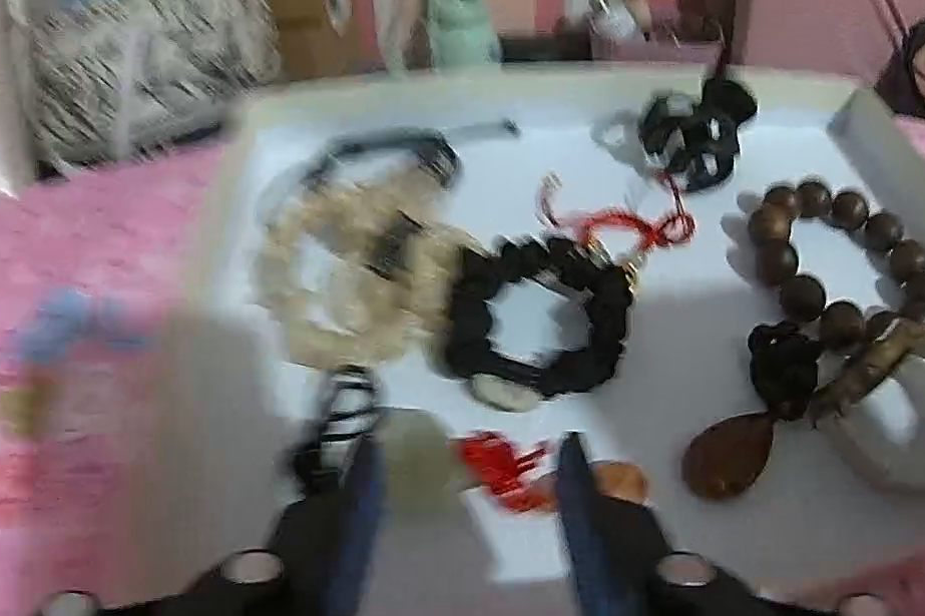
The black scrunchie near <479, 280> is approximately 6.1 cm in width.
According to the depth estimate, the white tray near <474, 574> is 16.8 cm from the camera.
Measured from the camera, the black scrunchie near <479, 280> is 21.2 cm away.
